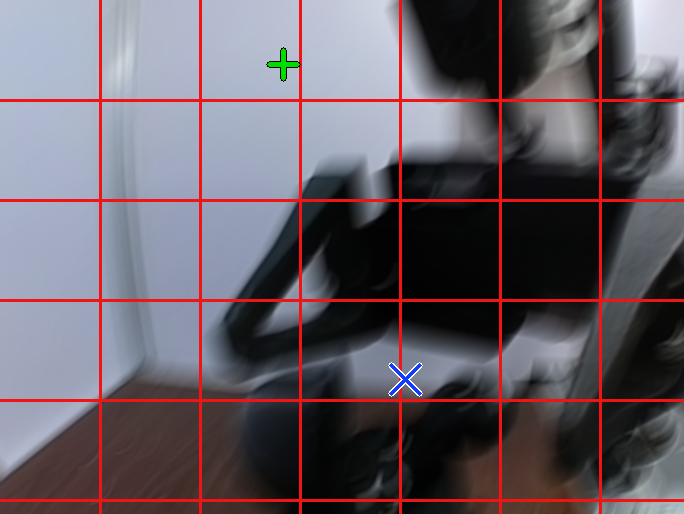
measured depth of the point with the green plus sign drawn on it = 75.4cm
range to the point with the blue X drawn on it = 78.5cm
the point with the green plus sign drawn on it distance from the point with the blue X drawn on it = 54.6cm
